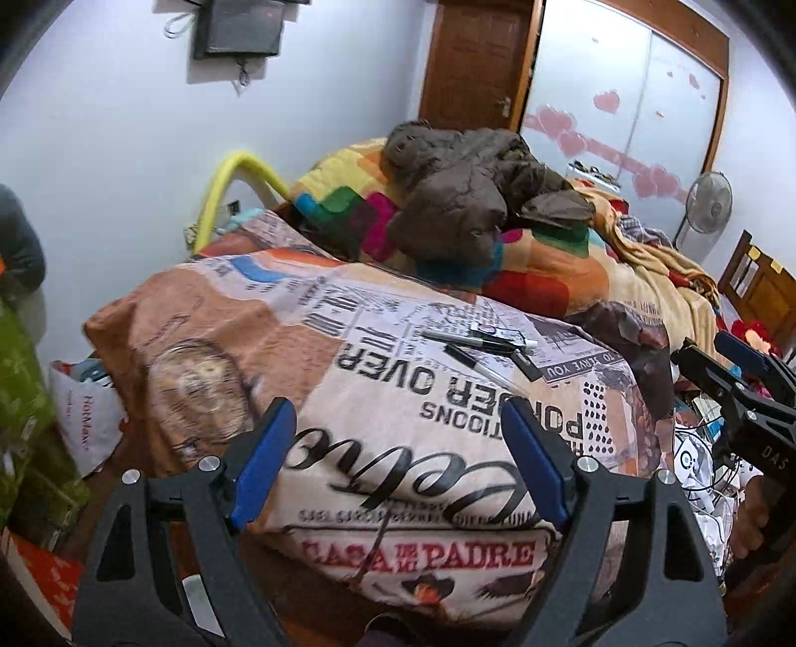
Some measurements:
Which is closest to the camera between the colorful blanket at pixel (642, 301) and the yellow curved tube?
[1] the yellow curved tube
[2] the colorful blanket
[2]
